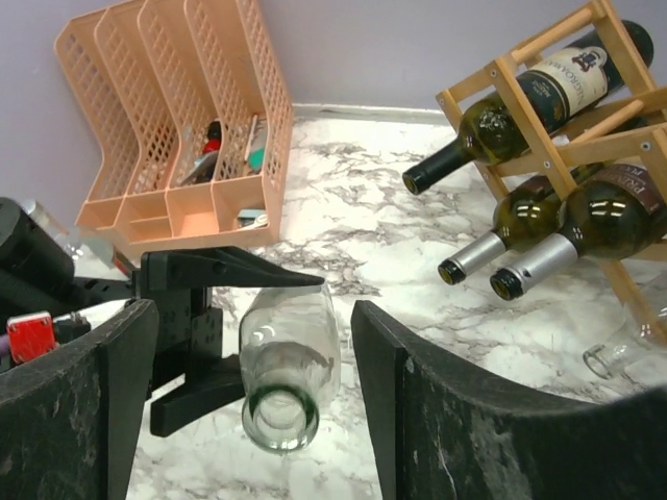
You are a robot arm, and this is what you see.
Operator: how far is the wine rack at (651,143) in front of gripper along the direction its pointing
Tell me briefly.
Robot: Estimated 19.2 cm.
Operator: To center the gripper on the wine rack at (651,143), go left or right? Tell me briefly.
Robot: Right, as far as I can tell.
